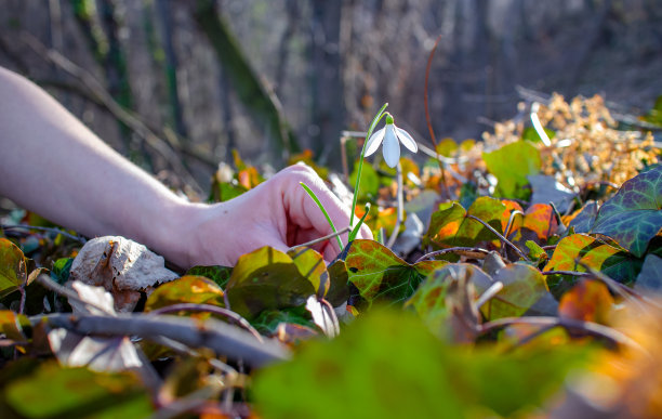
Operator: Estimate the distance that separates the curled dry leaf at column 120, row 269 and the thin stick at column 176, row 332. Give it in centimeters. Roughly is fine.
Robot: 15 centimeters
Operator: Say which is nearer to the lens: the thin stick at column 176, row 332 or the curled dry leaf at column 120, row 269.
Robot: the thin stick
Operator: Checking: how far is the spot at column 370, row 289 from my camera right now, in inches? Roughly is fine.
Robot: 13 inches
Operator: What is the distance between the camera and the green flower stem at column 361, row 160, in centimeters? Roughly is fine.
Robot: 33 centimeters
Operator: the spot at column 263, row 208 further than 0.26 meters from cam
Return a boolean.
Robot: true
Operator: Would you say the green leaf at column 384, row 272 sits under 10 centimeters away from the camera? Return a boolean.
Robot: false
